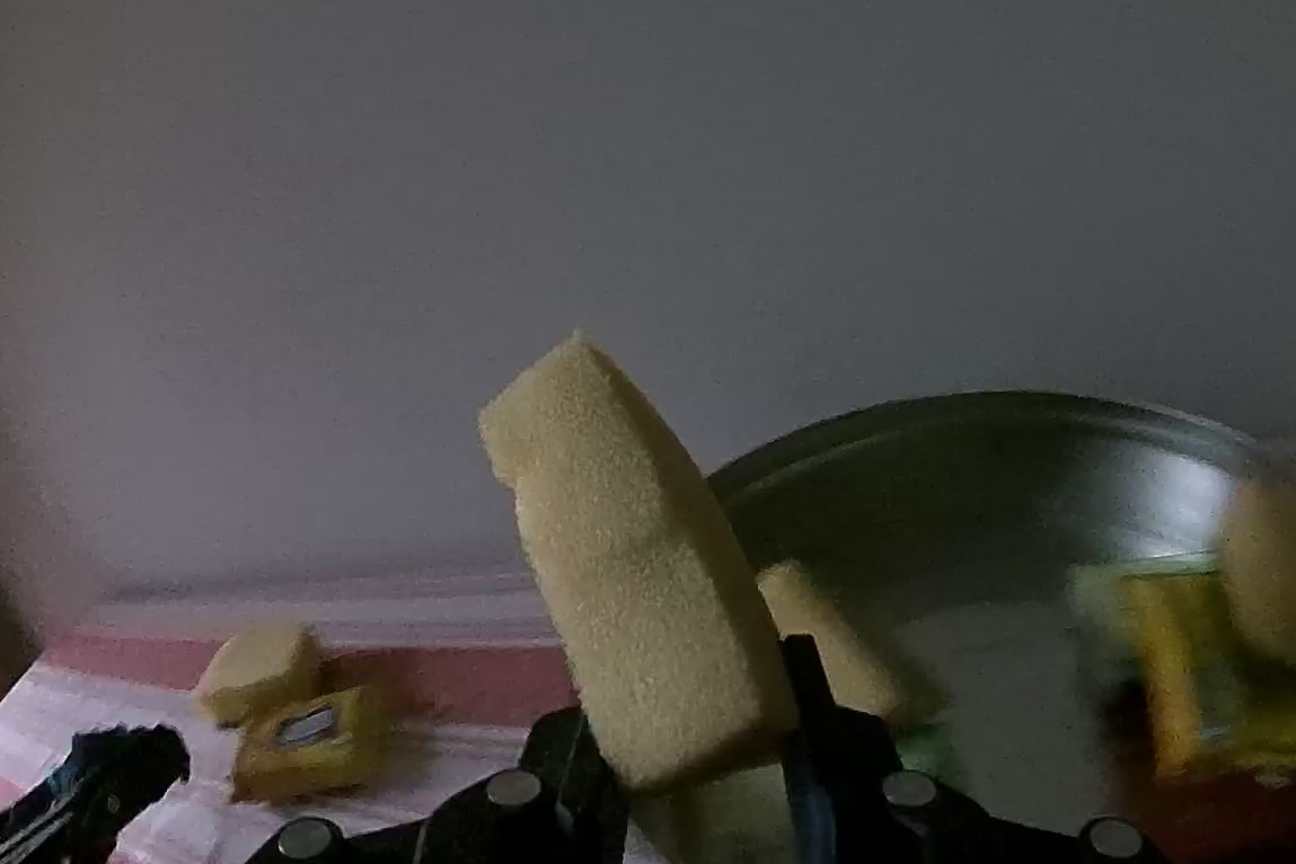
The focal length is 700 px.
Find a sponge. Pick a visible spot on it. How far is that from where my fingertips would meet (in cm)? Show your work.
Where the fingertips would meet: pixel (713, 667), depth ≈ 12.9 cm
Sponge: pixel (641, 567), depth ≈ 9.5 cm
Ahead = object depth − fingertip depth = 9.5 − 12.9 = -3.4 cm
Right of the fingertips ≈ -1.0 cm
Down from the fingertips ≈ -2.4 cm
Distance = √(ahead² + right² + down²) = √((-3.4)² + (-1.0)² + (-2.4)²) = 4.3 cm
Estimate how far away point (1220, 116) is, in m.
0.241
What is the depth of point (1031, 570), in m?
0.267
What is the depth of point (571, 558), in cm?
9.8
